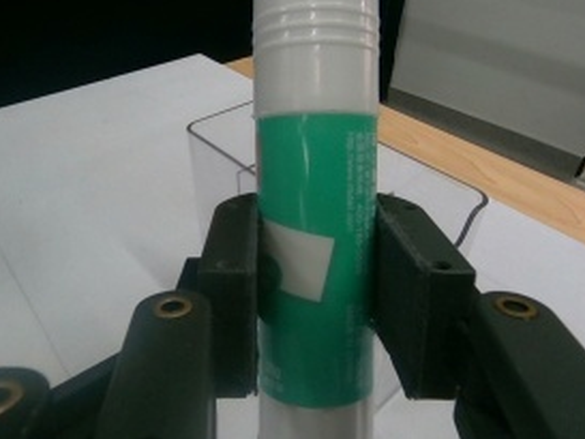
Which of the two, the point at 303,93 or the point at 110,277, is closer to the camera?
the point at 303,93

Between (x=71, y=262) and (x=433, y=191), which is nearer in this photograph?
(x=433, y=191)

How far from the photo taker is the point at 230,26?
2.790 ft

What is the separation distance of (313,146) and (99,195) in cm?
29.6

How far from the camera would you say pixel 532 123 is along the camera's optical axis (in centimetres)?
159.5

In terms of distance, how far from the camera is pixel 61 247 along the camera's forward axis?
11.80 inches

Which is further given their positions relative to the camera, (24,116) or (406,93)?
(406,93)

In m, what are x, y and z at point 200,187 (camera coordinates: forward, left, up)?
(0.231, 0.046, 0.016)

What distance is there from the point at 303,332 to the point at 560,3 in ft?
5.39

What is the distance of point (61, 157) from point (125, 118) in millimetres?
81

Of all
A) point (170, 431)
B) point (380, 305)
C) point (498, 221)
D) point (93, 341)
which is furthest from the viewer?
point (498, 221)

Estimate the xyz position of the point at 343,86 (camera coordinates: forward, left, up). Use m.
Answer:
(0.088, -0.010, 0.025)

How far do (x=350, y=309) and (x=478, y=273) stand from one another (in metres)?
0.23

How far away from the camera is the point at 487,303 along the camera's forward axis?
7.2 cm

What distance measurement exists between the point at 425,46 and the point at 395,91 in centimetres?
23.8

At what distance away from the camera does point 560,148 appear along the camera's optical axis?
156.3cm

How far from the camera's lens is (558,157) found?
1579 millimetres

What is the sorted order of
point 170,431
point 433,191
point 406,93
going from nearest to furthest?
point 170,431 → point 433,191 → point 406,93

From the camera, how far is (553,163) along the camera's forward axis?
1.60 m

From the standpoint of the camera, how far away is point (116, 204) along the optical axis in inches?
13.25

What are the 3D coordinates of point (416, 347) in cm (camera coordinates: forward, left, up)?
(7.8, -2.0, -2.1)

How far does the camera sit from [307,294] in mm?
90

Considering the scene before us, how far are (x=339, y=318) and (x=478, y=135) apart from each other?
1815mm
